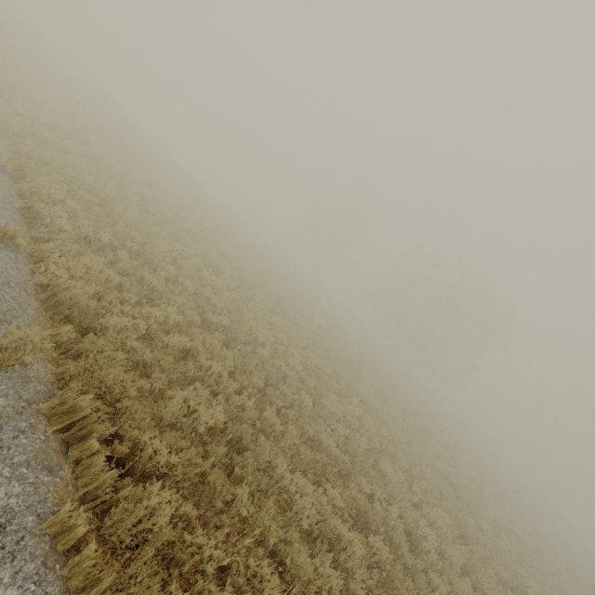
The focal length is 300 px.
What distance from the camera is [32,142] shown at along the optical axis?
9727mm

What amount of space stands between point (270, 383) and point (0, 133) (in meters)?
10.2

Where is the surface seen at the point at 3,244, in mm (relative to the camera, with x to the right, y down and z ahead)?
(-5003, -893, 5059)

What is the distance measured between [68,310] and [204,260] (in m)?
7.99

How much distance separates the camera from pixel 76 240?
703cm

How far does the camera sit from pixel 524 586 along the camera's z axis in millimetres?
10156

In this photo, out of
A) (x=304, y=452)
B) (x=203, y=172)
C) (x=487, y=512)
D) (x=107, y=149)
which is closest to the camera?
(x=304, y=452)

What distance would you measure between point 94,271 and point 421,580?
32.8 ft

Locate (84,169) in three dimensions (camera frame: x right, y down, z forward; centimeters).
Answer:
(-784, -470, 1094)

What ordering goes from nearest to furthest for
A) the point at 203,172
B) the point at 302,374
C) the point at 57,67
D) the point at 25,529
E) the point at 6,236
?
the point at 25,529 < the point at 6,236 < the point at 302,374 < the point at 57,67 < the point at 203,172

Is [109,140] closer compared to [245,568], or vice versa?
[245,568]

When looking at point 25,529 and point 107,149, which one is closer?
point 25,529

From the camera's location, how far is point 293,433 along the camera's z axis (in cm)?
707

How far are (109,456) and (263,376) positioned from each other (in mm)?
4710

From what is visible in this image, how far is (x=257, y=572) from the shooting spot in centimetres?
419

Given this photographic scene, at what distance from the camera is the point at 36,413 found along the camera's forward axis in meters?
3.50

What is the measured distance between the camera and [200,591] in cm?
355

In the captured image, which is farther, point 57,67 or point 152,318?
point 57,67

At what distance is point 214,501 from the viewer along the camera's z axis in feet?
14.2

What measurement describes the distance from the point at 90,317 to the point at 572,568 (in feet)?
93.8
